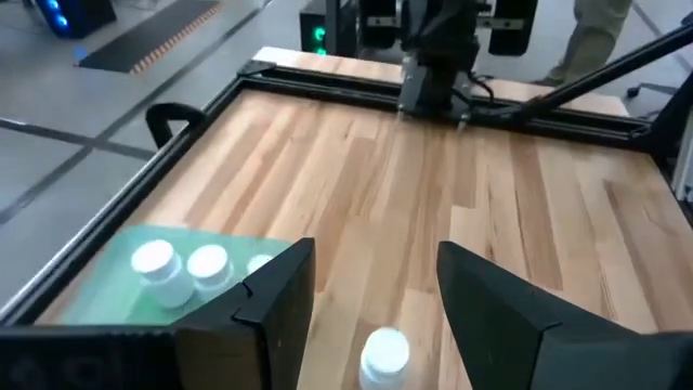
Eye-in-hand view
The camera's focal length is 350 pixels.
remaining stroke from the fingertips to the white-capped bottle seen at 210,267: 189 millimeters
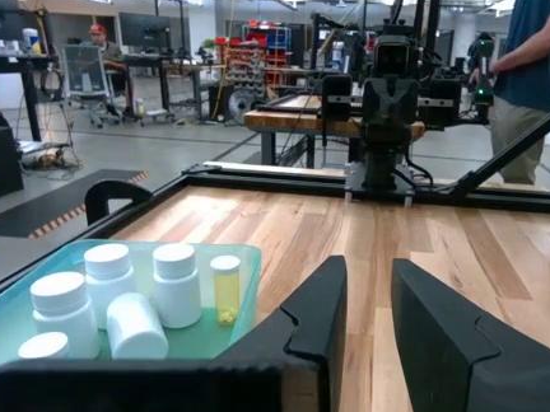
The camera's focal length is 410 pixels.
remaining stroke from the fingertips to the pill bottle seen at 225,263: 242 millimeters
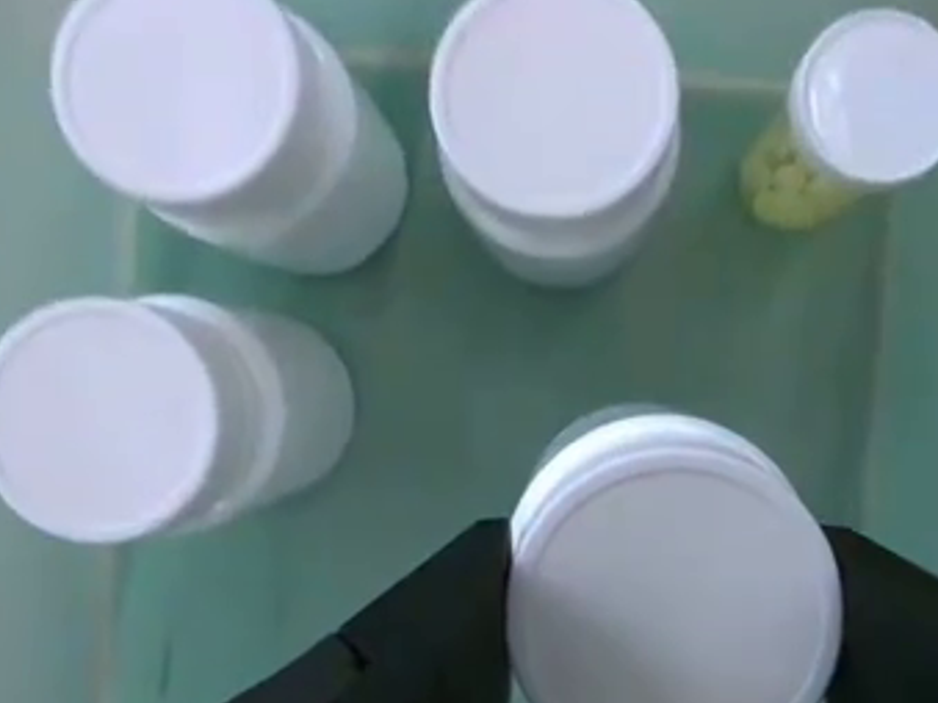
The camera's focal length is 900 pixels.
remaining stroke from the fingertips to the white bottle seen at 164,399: 23 millimeters
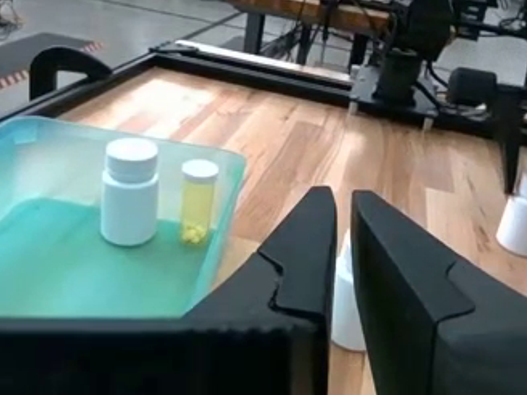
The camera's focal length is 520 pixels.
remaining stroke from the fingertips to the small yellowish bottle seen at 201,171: 250 millimeters
